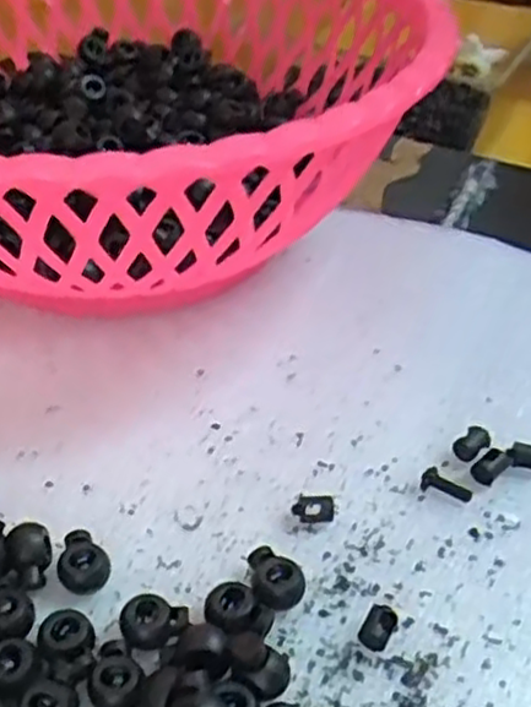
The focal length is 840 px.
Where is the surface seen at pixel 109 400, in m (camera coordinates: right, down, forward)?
(-0.066, 0.020, 0.350)

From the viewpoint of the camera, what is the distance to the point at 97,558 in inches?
10.91

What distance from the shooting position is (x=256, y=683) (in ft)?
0.802

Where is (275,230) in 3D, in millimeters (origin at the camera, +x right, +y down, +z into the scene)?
(4, -49, 344)

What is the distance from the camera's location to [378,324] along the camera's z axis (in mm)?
385

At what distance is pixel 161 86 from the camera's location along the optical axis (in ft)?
1.560

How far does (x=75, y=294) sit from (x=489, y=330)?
0.593 feet

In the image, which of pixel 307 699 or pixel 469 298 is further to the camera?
pixel 469 298

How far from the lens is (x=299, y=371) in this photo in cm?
36.6

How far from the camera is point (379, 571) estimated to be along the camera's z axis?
11.46 inches

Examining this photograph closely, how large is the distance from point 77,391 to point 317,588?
0.439 ft

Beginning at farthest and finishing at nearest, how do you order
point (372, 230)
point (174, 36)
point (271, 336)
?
point (174, 36) → point (372, 230) → point (271, 336)

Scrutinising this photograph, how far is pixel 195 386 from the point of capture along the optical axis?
14.09 inches

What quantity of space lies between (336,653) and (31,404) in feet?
0.531

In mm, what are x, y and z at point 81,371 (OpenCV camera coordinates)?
(-80, 8, 360)

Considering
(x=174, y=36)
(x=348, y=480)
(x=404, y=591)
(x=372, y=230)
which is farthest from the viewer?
(x=174, y=36)

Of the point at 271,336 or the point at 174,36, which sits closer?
the point at 271,336

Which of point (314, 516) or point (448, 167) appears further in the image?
point (448, 167)

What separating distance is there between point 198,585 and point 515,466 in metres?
0.131

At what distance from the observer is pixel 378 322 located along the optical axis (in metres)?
0.385

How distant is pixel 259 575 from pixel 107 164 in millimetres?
144

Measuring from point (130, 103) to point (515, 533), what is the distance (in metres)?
0.281

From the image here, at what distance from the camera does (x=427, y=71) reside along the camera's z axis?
351 millimetres
